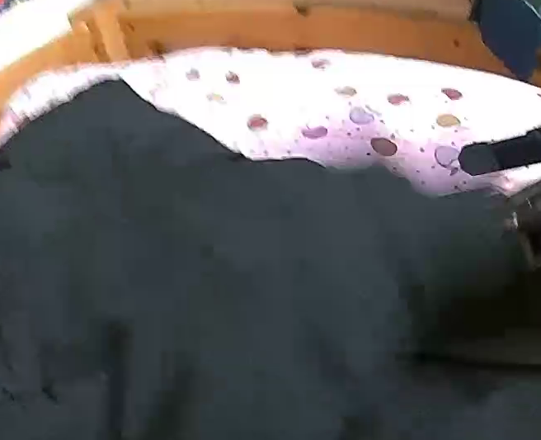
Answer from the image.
<question>Depth of the spot at (72, 50) from the viewer in mm? Digits only.</question>
<answer>737</answer>
<question>How far are the spot at (405, 425) and the spot at (515, 38) from each other in mm? Digits only.</question>
<answer>419</answer>
<question>What's the z-distance of the spot at (449, 162) from the camera in mm? Digits only.</question>
<answer>360</answer>
<question>What's farther from the viewpoint: the spot at (398, 4) or the spot at (515, 38)?</question>
<answer>spot at (398, 4)</answer>
<question>From this vantage point, how far off is the spot at (439, 116) in mm? Digits only.</question>
<answer>405</answer>
<question>What's the front-to-back distance from the spot at (405, 425) to the spot at (388, 120), relative to the camera in mm? Digits only.</question>
<answer>237</answer>
<question>Kindly provide the distance between the spot at (398, 4) and the spot at (72, 50). [mm] Digits only.</question>
<answer>491</answer>
